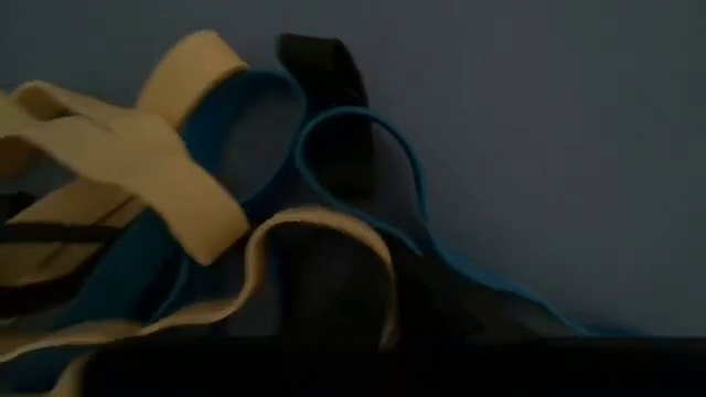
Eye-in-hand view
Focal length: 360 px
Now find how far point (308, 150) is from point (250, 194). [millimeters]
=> Roughly 23 mm
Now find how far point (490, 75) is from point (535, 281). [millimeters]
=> Roughly 74 mm
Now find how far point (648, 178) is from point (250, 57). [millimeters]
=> Roughly 145 mm
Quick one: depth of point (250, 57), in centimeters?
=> Roughly 12.8 cm
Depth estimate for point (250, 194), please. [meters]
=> Roughly 0.114 m
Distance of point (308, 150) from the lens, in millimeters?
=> Roughly 110 mm
